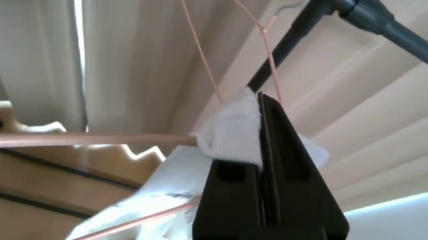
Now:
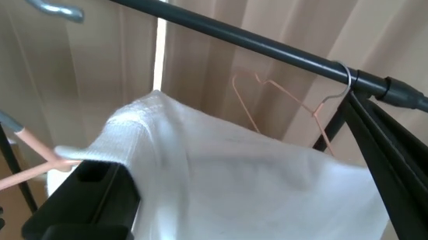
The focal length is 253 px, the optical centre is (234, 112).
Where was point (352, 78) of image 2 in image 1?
out of view
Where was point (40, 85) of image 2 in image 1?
out of view
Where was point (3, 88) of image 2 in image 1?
out of view
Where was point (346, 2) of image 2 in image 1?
out of view
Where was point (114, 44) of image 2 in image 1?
out of view
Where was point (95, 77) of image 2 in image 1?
out of view
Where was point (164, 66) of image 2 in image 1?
out of view
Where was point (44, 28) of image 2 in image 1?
out of view
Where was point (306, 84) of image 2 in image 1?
[264, 1]
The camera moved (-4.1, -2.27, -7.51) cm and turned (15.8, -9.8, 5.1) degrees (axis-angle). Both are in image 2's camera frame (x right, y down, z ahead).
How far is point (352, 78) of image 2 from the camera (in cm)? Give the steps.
Match in image 1: out of view, so can't triangulate
Depth ≈ 33.4 cm
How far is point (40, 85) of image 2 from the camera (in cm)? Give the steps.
Match in image 1: out of view, so can't triangulate
Depth ≈ 75.6 cm
